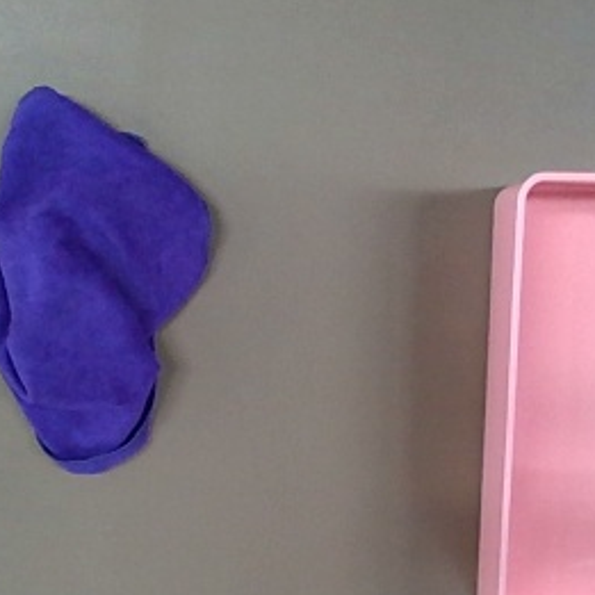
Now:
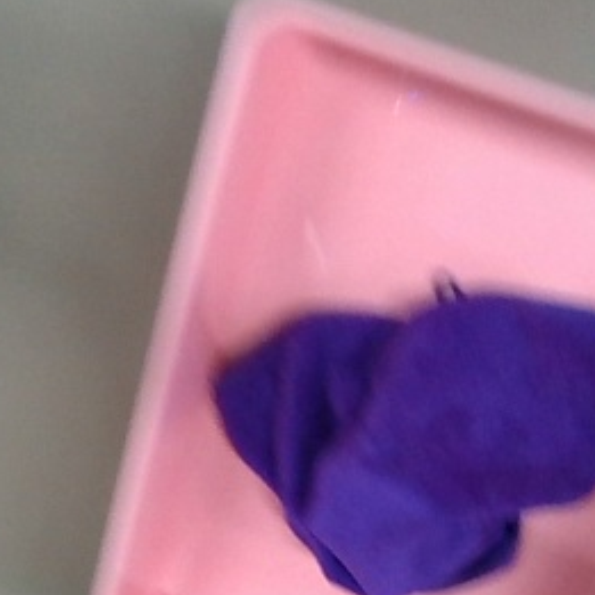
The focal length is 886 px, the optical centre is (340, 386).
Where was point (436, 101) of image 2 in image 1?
[585, 206]
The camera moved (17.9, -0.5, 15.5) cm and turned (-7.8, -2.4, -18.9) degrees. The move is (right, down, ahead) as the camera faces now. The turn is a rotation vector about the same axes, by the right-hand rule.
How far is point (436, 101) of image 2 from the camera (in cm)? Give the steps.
Match in image 1: (585, 206)
Lens distortion: small
Corrected for the turn = (585, 206) rotated by (7.8, 2.4, 18.9) degrees = (701, 176)
Shift in x = 701 − 436 = 265 px
Pixels from centre = 701 − 340 = 361 px
Depth = (focal length × move right − pixels from centre × move ahead) ÷ shift = (886 × 17.9 − 361 × 15.5) ÷ 265 = (15859.4 − 5595.5) ÷ 265 = 10263.9 ÷ 265 = 38.7 cm
